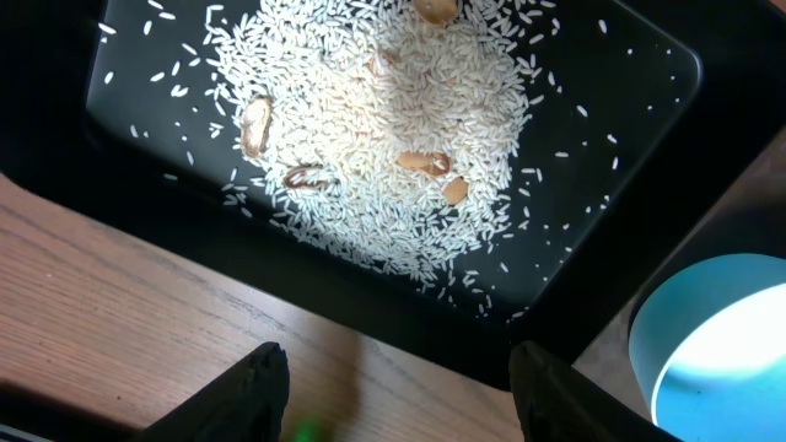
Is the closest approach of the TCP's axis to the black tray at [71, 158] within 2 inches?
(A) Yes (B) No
(B)
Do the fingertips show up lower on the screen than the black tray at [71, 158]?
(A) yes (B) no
(A)
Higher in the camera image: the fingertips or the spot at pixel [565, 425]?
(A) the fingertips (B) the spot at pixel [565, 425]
(A)
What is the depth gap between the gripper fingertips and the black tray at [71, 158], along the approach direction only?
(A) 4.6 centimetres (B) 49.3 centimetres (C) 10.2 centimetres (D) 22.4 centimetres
(C)
